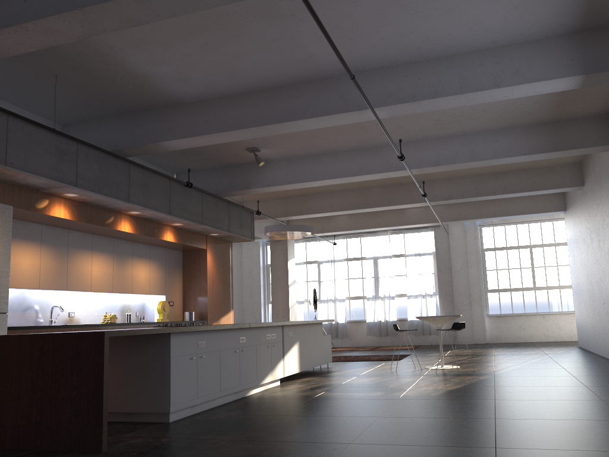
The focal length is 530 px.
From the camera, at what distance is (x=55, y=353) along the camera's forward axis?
447 cm

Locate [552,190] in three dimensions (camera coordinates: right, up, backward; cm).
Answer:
(481, 105, -1121)

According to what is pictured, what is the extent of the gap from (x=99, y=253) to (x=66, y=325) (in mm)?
1729

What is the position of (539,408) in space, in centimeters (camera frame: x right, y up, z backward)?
(214, -169, -530)

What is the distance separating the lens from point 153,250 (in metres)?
9.67

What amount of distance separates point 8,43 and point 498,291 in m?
15.0

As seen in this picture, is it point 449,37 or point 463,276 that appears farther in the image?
point 463,276

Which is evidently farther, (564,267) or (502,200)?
(564,267)

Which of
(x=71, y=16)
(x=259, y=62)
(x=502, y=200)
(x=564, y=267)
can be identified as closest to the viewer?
(x=71, y=16)

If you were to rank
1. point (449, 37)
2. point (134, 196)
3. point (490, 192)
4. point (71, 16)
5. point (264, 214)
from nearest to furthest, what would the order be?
point (71, 16), point (449, 37), point (134, 196), point (490, 192), point (264, 214)

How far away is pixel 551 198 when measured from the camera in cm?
1377

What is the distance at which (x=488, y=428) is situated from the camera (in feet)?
14.8

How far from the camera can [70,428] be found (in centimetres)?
433

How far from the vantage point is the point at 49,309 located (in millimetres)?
7570

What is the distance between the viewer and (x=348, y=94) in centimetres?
648

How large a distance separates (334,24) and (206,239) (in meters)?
6.02

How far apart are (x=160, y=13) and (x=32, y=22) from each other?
1.07 metres

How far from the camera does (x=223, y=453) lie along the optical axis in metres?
4.01

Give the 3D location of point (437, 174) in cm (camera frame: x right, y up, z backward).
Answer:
(239, 143, -1139)

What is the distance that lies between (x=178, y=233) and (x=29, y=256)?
2.80 meters

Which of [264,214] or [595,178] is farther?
[264,214]

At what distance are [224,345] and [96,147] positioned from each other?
304 cm

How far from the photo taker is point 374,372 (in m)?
9.30
